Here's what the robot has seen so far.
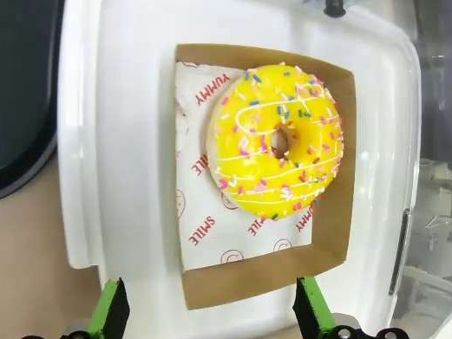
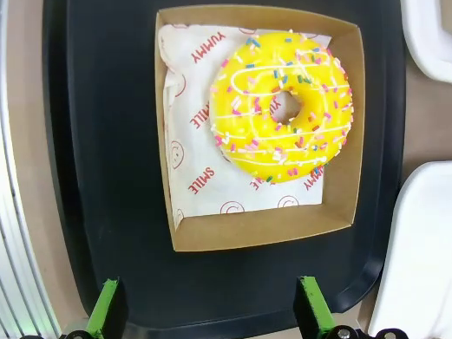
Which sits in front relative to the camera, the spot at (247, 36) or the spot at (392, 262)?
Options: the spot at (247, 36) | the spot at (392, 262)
the spot at (247, 36)
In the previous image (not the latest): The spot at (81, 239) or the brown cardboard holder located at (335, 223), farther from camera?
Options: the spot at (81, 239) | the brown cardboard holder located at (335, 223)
the brown cardboard holder located at (335, 223)
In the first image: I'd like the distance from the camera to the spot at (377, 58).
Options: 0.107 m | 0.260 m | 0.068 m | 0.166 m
0.260 m
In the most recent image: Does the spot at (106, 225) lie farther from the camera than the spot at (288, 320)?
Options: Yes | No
No
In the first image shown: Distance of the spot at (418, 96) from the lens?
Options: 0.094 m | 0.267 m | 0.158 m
0.267 m
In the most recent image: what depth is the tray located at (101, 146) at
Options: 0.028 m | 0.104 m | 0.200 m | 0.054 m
0.200 m
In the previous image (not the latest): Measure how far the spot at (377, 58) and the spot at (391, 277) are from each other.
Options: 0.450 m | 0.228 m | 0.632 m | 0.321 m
0.228 m
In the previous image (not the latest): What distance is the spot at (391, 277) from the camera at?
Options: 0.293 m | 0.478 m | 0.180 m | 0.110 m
0.293 m
